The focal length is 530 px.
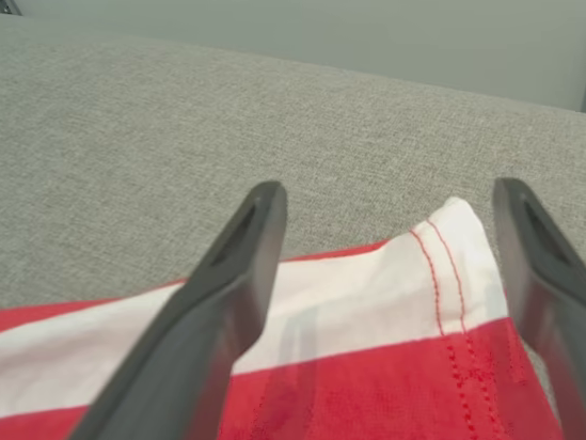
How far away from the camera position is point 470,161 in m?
0.212

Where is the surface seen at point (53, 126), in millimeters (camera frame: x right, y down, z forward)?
(-118, -47, 276)

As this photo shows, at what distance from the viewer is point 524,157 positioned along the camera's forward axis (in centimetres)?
20.6

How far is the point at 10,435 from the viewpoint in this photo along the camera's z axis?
5.89 inches

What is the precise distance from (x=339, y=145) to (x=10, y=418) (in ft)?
0.495

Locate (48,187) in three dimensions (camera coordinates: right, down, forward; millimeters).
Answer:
(-105, -15, 244)

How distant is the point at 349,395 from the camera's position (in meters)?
0.141

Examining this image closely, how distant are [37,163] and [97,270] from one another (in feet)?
0.264

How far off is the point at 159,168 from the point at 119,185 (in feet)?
0.058

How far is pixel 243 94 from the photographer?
0.868 feet

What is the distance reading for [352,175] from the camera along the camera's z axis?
0.725 feet

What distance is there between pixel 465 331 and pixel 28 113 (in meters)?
0.249

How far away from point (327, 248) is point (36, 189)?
0.134 meters

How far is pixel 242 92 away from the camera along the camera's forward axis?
10.43 inches

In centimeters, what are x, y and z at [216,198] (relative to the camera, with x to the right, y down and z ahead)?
(-3.1, -0.9, 22.3)

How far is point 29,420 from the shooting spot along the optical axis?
0.152 m

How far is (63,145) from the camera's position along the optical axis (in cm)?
26.5
